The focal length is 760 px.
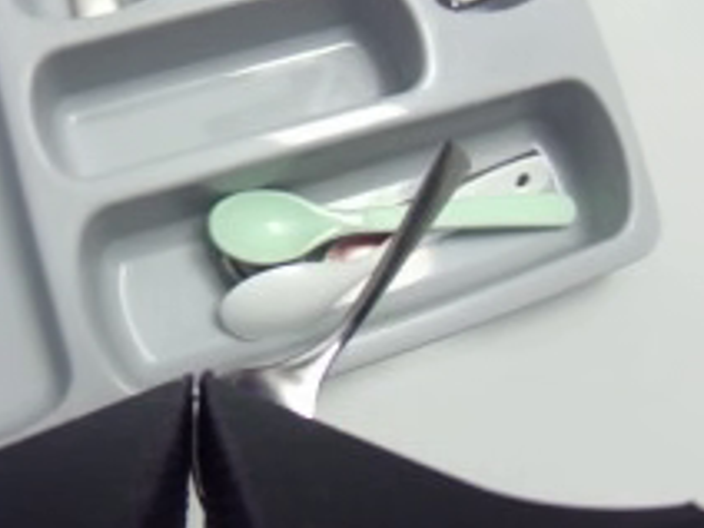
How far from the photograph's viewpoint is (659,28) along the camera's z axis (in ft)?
1.030

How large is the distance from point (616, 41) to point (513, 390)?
6.12 inches

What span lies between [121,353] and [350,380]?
0.257 feet

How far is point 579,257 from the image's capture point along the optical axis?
0.250 metres

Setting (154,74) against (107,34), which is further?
(154,74)

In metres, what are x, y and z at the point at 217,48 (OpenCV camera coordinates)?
(-0.044, -0.072, 0.241)

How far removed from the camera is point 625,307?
286mm

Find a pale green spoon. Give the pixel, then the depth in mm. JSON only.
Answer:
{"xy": [287, 227], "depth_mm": 239}

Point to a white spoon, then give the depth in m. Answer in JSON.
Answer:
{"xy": [277, 303], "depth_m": 0.243}

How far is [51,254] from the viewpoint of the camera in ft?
0.674

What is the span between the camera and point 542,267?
0.812 feet

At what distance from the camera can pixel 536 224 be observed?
27.4 centimetres

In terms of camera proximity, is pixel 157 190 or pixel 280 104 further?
pixel 280 104

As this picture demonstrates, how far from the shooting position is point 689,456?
28.3 centimetres

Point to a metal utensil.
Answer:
[396,237]

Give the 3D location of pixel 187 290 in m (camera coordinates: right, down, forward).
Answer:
(-0.054, 0.009, 0.247)

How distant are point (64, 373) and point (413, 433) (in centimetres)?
12.0

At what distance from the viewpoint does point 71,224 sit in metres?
0.207

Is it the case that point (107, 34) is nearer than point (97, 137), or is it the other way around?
point (107, 34)

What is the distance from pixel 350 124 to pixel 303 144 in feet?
0.053
